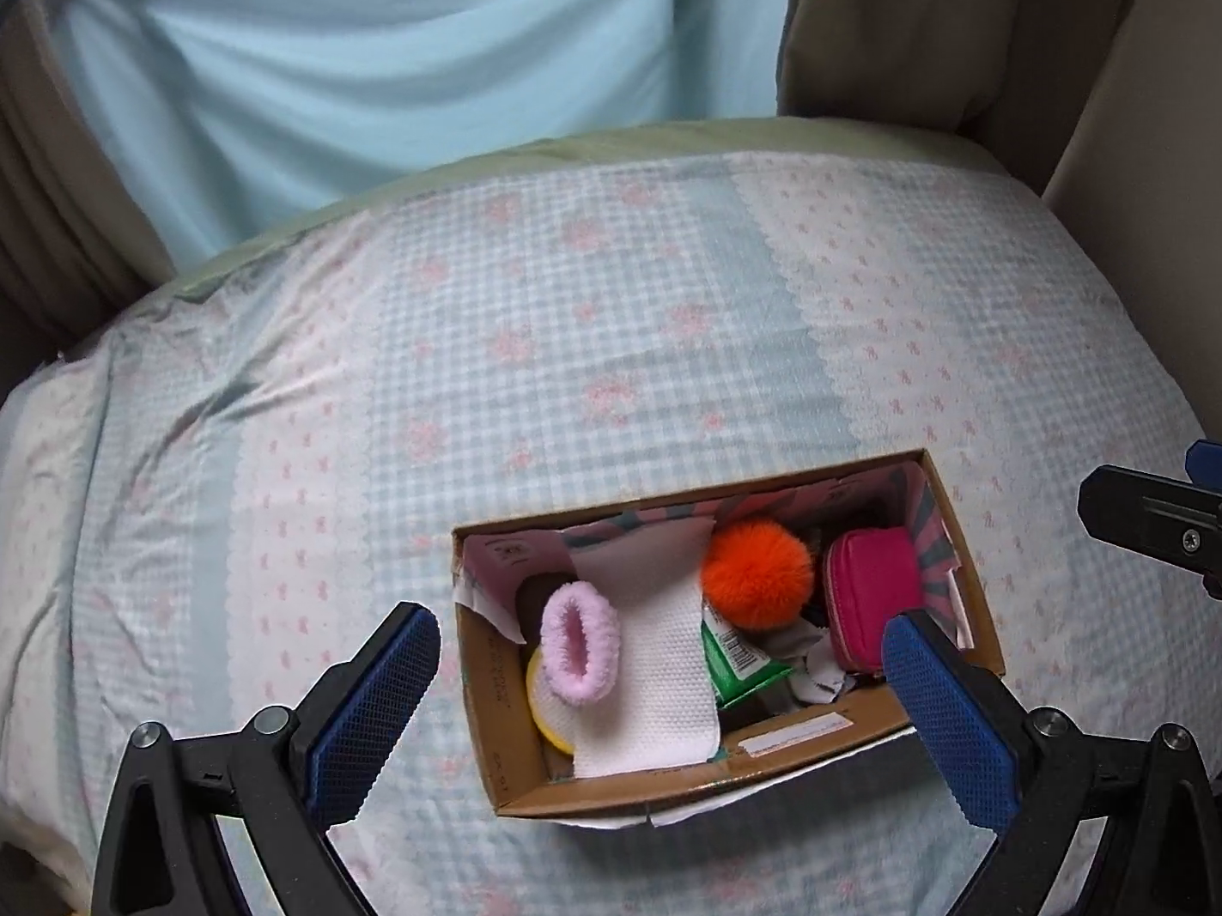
> Confirm or deny: the orange pompom is wider than 50 mm.
yes
> Estimate depth: the fluffy pale pink plush. Report lengths in mm.
approximately 310 mm
> Guess how far the cardboard box is from the lens. Report lengths in mm.
approximately 274 mm
